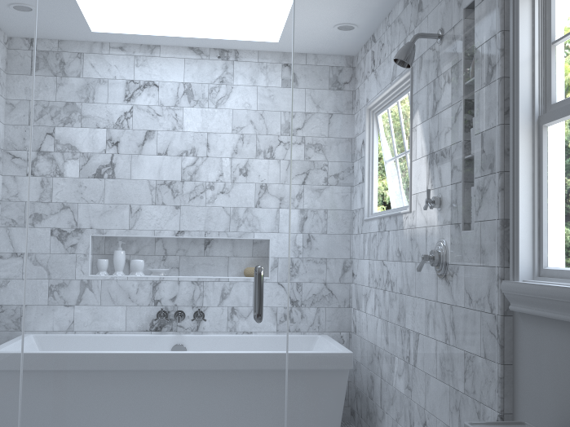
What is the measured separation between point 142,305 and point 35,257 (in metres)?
1.04

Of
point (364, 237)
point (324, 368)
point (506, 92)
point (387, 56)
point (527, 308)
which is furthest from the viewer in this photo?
point (387, 56)

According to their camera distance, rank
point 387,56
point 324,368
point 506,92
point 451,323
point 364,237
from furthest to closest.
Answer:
1. point 387,56
2. point 364,237
3. point 324,368
4. point 451,323
5. point 506,92

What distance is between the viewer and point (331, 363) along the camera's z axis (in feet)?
18.4

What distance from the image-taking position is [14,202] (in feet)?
21.5

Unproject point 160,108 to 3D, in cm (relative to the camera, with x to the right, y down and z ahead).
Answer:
(-121, -102, 707)

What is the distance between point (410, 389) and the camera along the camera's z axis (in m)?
5.34

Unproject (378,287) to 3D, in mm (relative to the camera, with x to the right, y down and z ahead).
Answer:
(796, 626, 6124)

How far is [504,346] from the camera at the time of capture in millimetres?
2403

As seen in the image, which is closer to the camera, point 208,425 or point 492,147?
point 208,425

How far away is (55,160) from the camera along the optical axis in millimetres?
6733

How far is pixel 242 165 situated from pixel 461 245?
241cm

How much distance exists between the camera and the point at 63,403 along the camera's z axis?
5.19 meters

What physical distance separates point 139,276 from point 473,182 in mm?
2929

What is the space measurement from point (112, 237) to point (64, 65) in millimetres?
1906

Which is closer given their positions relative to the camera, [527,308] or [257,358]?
[527,308]

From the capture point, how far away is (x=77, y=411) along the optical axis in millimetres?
5174

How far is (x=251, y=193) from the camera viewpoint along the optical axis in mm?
6814

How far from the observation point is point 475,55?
20.1 feet

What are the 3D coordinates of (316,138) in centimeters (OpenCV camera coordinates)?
(32, -76, 724)

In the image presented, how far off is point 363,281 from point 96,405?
252 centimetres

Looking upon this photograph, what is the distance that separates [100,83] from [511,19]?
540 centimetres

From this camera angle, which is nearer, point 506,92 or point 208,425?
point 506,92
